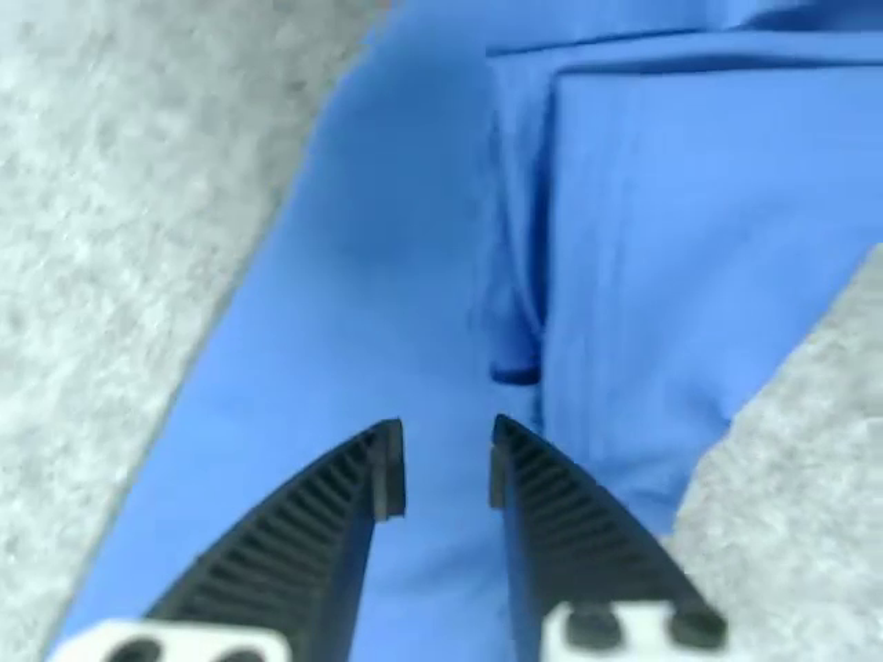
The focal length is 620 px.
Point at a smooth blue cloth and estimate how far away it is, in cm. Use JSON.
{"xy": [611, 199], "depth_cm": 14.6}
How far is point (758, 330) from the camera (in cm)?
15.0
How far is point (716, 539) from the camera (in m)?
0.190
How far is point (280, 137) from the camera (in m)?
0.165
